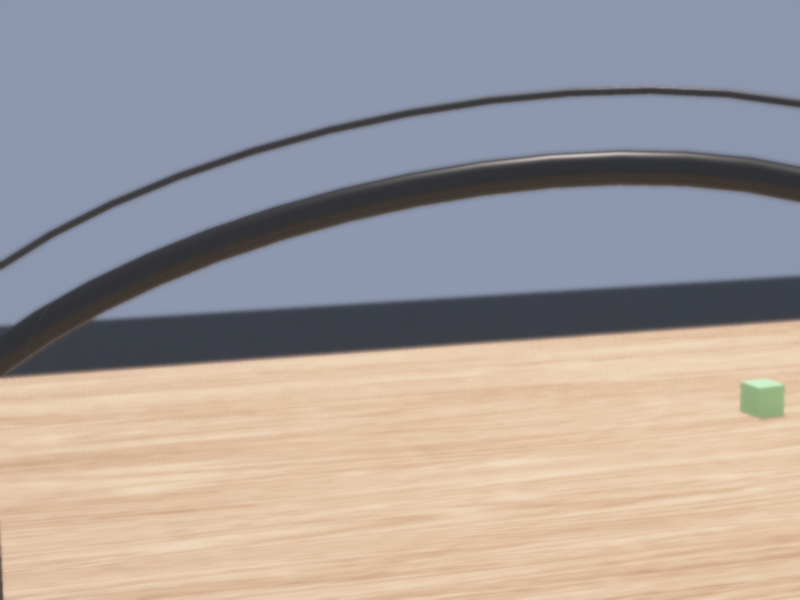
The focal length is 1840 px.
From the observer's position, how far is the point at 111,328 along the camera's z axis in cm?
500.5

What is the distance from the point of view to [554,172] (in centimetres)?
63.5

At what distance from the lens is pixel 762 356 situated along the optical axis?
1.194 metres

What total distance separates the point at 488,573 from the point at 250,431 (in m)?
0.267

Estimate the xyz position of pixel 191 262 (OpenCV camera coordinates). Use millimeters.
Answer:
(-73, -13, 641)

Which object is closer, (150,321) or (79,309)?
(79,309)

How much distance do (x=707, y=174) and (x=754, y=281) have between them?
5221mm

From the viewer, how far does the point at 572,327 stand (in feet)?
16.449

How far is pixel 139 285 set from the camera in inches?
25.25

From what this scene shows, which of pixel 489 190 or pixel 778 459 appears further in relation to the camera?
pixel 778 459

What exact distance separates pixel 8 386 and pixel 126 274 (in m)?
0.493

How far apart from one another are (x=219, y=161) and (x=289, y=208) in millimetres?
57

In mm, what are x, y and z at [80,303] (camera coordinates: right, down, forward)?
(-111, 1, 640)

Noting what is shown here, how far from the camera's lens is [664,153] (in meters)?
0.634

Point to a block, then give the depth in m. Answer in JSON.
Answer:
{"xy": [762, 398], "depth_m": 1.027}

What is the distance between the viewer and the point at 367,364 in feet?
3.841

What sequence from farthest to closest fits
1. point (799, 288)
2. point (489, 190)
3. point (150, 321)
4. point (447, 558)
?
point (799, 288), point (150, 321), point (447, 558), point (489, 190)

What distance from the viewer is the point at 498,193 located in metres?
0.641
